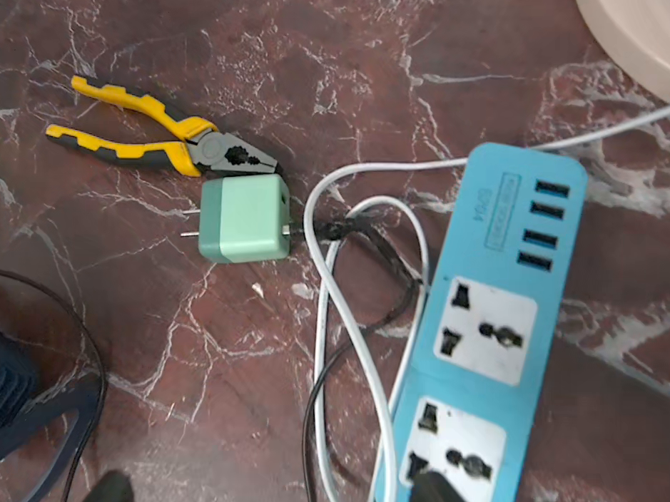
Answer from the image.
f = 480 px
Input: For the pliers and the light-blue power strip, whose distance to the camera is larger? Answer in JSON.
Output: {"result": "pliers"}
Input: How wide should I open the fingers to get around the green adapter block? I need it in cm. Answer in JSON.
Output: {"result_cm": 5.0}
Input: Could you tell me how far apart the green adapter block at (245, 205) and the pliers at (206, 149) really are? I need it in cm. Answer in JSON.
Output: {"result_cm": 5.1}
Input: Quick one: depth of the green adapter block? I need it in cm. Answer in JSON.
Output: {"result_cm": 25.9}
